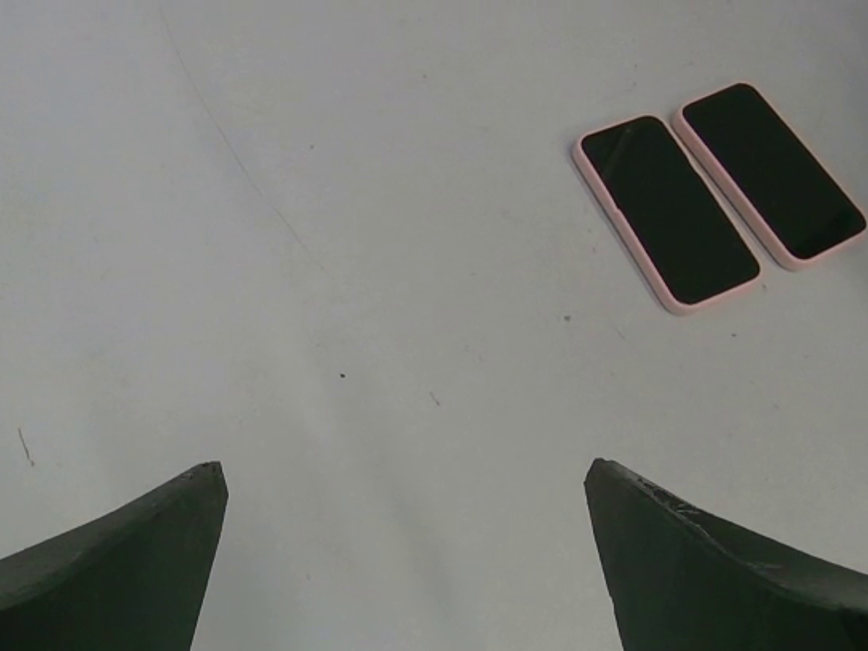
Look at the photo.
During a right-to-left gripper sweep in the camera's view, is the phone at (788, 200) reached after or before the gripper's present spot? Before
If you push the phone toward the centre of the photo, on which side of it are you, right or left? Right
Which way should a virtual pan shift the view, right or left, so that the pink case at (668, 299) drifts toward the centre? Right
